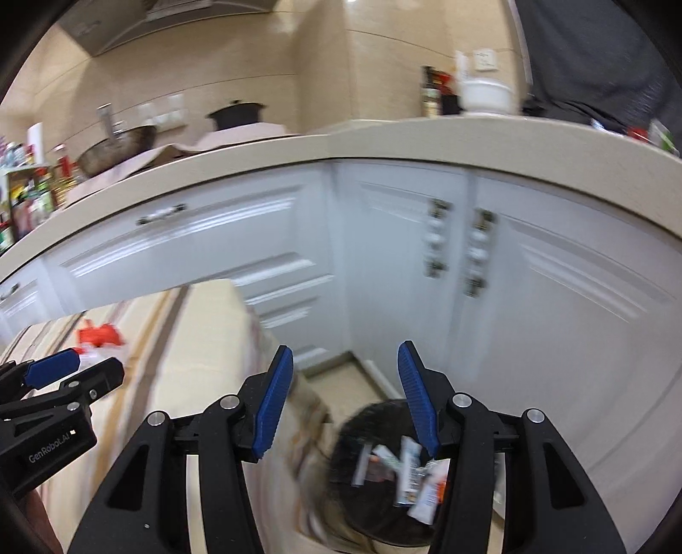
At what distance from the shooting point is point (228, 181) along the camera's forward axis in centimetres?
49.8

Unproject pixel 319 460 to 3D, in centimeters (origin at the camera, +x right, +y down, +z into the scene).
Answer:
(-4.2, 29.1, 36.8)

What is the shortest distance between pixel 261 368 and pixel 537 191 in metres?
0.383

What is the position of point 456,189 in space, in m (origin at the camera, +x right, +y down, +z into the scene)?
(0.149, -0.130, 0.310)

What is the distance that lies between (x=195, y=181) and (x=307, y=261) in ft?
1.167

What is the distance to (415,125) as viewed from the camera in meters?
0.298

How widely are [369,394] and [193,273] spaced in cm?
67.4

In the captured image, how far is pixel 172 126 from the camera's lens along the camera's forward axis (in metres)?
0.719

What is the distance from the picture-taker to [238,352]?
0.865ft

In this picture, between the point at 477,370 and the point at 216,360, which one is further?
the point at 477,370

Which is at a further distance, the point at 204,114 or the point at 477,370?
the point at 204,114

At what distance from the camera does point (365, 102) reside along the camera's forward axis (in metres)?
0.617

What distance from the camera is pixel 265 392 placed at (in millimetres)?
86

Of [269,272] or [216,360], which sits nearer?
[216,360]

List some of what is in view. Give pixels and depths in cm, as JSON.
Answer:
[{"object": "black bin", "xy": [375, 503], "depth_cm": 31.3}]

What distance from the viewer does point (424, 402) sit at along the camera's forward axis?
8.0 cm

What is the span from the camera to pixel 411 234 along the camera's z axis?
43.2 cm

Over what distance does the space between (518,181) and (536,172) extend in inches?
1.84
